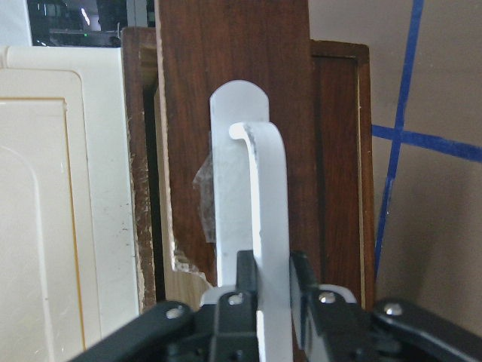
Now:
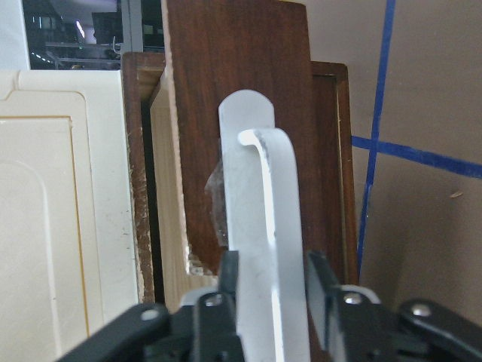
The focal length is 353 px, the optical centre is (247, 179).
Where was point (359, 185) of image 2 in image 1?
[379, 179]
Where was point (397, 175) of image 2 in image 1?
[424, 168]
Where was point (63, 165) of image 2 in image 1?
[56, 152]
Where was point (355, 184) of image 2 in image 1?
[375, 177]
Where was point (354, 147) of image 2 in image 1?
[374, 137]
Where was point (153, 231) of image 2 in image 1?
[154, 226]
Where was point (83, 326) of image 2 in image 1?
[78, 328]
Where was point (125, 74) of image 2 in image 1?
[126, 51]
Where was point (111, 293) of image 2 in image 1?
[109, 293]
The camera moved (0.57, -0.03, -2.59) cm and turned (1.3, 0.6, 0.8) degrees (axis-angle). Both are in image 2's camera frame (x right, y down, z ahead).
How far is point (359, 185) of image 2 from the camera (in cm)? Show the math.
Same point in image 1: (379, 179)
Lens distortion: small
With the camera's turn undone = (379, 179) rotated by (-1.3, -0.6, -0.8) degrees = (375, 185)
Shift in x = 375 - 359 = 16 px
Pixels from centre = 375 - 247 = 128 px
Depth = (focal length * move right - pixels from centre * move ahead) / shift = (353 * 0.57 - 128 * (-2.59)) / 16 = (201.21 - (-331.52)) / 16 = 532.73 / 16 = 33.3 cm
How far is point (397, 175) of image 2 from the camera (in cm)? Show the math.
Same point in image 1: (424, 168)
Lens distortion: small
With the camera's turn undone = (424, 168) rotated by (-1.3, -0.6, -0.8) degrees = (419, 174)
Shift in x = 419 - 397 = 22 px
Pixels from centre = 419 - 247 = 172 px
Depth = (focal length * move right - pixels from centre * move ahead) / shift = (353 * 0.57 - 172 * (-2.59)) / 22 = (201.21 - (-445.48)) / 22 = 646.69 / 22 = 29.4 cm
